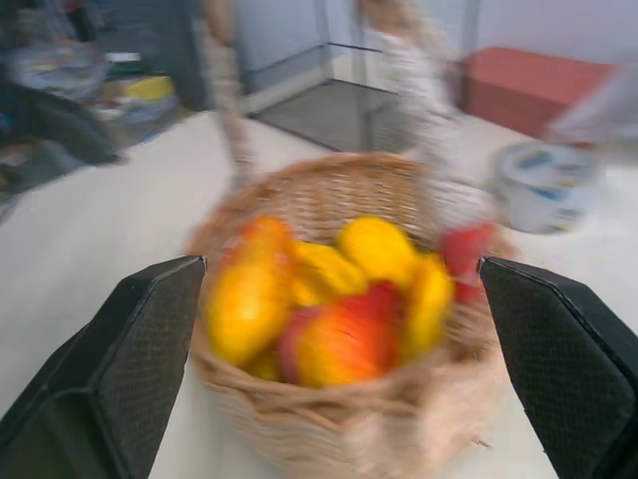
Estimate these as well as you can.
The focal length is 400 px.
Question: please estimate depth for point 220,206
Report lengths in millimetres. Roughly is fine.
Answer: about 281 mm

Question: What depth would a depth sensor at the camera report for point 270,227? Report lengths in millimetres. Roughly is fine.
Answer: about 270 mm

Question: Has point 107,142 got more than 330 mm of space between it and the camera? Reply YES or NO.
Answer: NO

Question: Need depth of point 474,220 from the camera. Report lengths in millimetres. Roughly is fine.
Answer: about 138 mm

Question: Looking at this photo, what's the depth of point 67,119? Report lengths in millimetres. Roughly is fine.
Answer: about 185 mm

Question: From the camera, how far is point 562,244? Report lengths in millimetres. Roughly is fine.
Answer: about 341 mm

